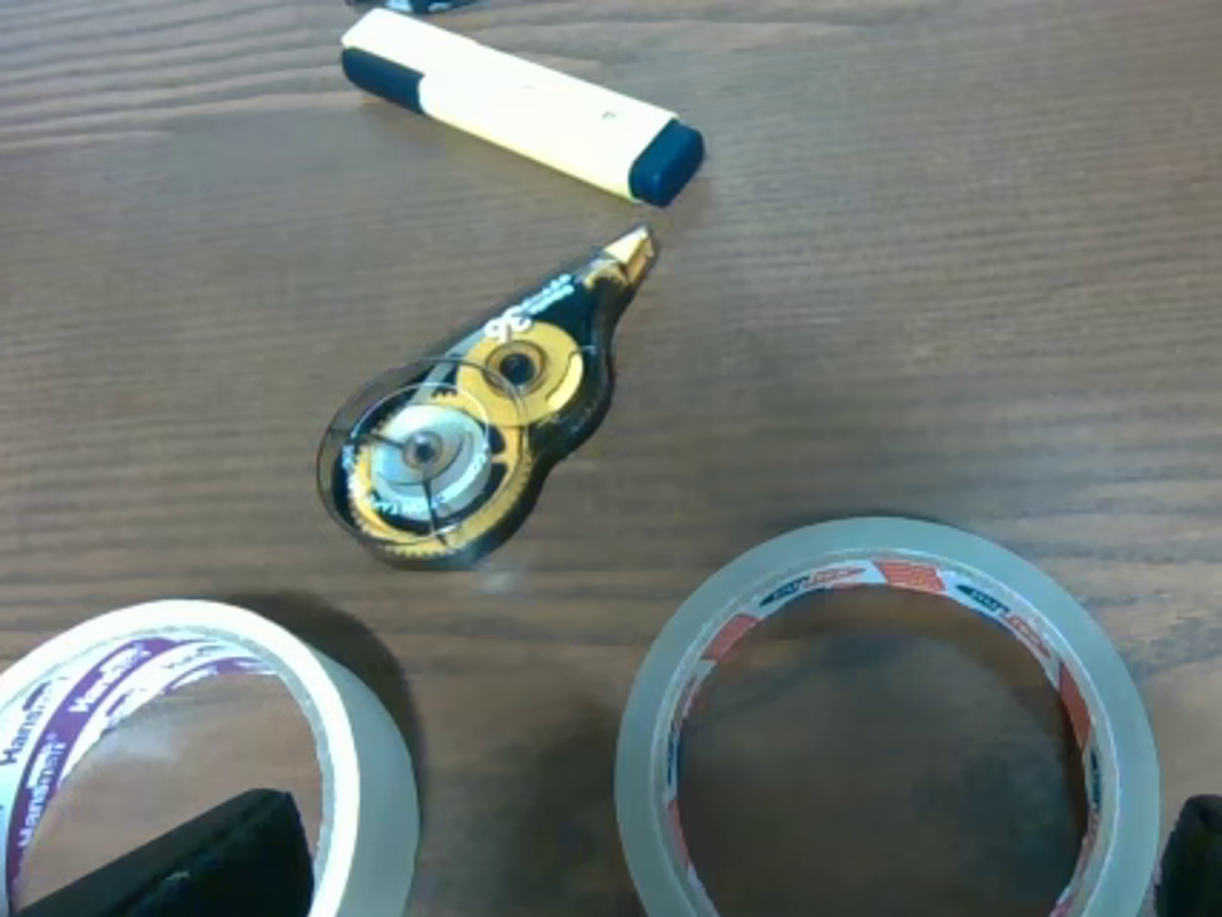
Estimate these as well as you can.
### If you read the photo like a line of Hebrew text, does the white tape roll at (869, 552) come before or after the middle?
before

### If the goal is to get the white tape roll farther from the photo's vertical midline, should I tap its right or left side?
left

